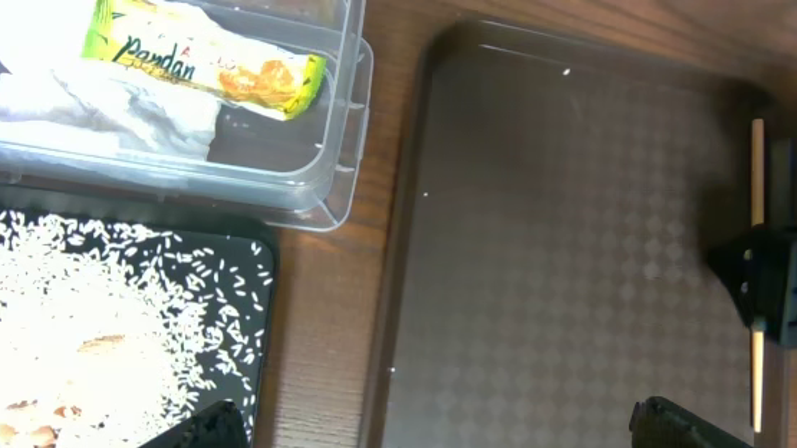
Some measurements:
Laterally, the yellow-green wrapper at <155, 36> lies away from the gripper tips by 173 mm to the left.
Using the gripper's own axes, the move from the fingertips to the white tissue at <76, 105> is 209 mm to the left, 34 mm up and 209 mm forward.
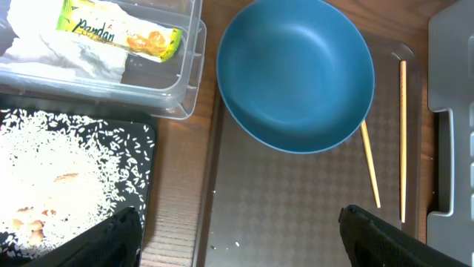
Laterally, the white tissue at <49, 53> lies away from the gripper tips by 213 mm to the left.
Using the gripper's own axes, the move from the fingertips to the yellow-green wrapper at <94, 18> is 174 mm to the left, 70 mm up and 247 mm forward.
